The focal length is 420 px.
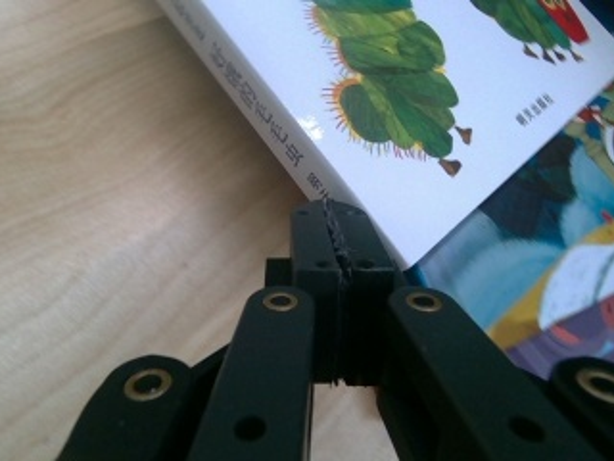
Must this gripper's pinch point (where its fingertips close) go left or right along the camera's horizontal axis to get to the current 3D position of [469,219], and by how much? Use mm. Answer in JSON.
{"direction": "right", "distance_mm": 47}

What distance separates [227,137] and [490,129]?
0.303 ft

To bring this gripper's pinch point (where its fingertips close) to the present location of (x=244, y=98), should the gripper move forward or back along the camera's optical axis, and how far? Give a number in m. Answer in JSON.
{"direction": "forward", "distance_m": 0.019}

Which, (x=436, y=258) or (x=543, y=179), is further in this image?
(x=543, y=179)

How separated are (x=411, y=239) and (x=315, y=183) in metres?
0.03

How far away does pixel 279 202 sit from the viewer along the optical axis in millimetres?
143

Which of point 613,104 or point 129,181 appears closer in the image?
point 129,181

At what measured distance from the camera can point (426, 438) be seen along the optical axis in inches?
2.59

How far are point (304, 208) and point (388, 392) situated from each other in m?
0.05

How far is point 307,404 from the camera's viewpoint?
53mm

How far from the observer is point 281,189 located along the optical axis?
14.5 centimetres

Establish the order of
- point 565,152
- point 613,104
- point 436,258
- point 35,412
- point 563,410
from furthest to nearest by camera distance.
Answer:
point 613,104 → point 565,152 → point 436,258 → point 35,412 → point 563,410

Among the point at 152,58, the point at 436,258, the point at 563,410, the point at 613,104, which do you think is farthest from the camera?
the point at 613,104

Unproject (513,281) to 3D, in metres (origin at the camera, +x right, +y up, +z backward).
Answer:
(0.063, -0.015, -0.130)

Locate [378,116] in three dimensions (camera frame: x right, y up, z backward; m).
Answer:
(0.023, 0.036, -0.134)

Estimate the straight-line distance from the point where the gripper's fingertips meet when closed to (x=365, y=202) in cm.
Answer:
1.5

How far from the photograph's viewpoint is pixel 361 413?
12.6 cm

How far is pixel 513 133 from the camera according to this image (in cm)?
15.4

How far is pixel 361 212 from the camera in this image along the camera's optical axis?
0.10 meters

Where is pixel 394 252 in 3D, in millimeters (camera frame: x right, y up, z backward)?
(23, -6, -113)

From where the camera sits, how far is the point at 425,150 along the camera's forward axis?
0.443ft

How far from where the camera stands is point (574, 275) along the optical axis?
0.464 ft

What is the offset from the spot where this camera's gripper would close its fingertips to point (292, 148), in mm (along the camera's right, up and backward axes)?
(-8, 27, -17)

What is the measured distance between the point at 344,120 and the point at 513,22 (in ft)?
0.33

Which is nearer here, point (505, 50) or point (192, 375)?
point (192, 375)

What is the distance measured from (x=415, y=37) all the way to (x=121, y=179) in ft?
0.36
